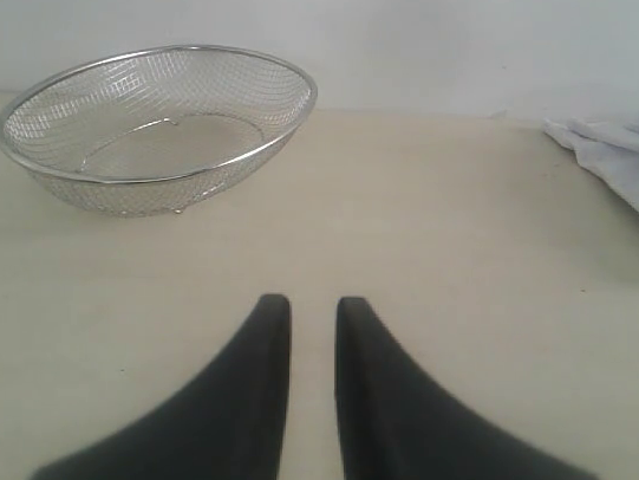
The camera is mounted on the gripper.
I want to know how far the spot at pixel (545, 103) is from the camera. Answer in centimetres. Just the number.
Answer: 70.9
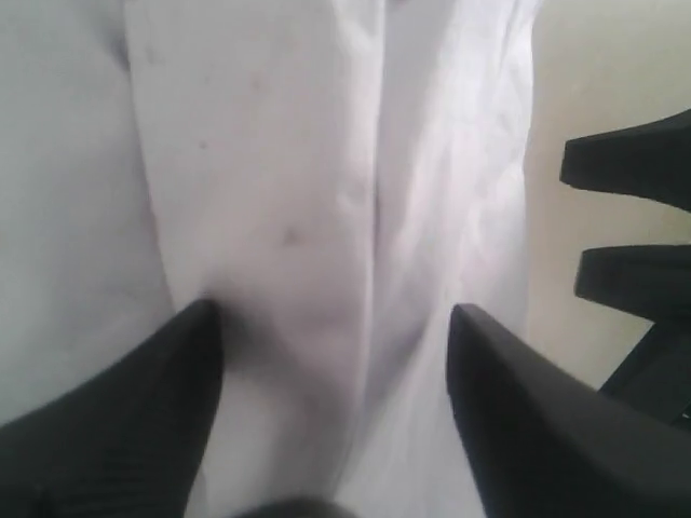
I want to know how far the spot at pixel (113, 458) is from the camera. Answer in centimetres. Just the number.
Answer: 7.0
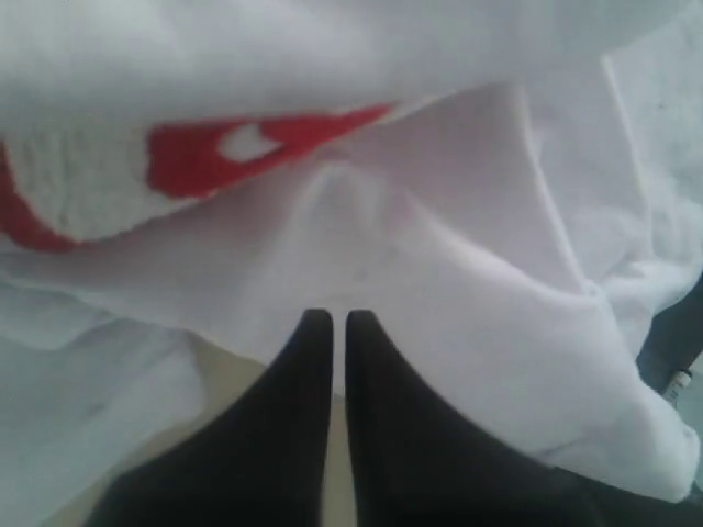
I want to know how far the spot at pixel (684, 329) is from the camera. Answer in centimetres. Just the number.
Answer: 46.3
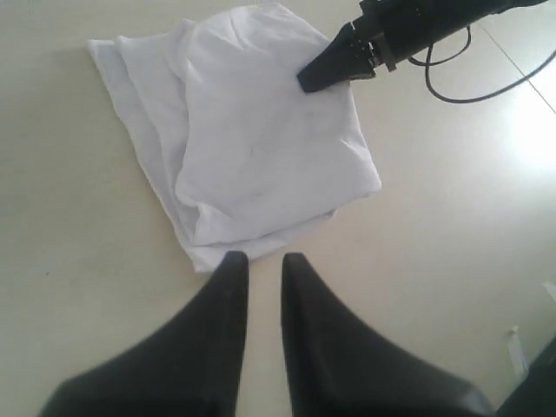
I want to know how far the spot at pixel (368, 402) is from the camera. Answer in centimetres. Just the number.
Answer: 5.0
